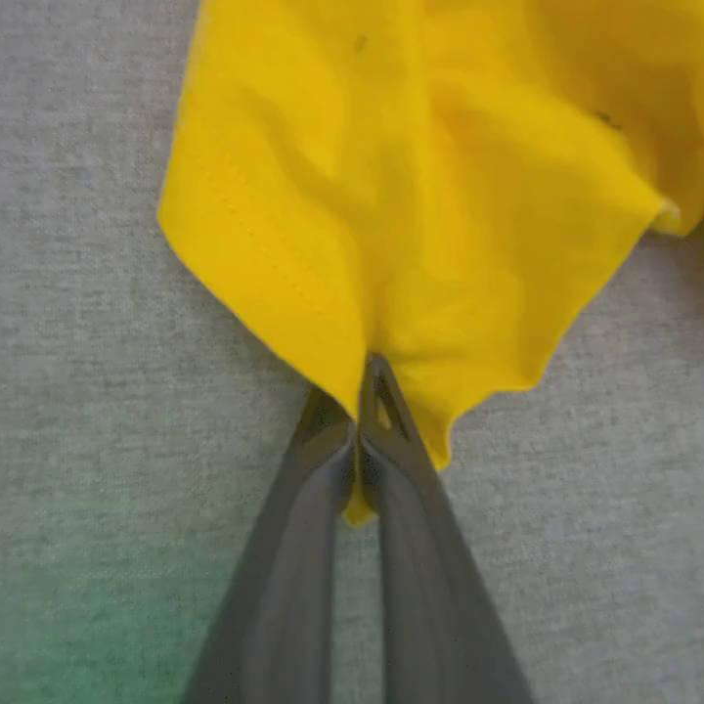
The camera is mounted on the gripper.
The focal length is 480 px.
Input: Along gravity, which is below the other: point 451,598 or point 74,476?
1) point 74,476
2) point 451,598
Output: 1) point 74,476
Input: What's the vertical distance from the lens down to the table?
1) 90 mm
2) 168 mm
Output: 1) 90 mm
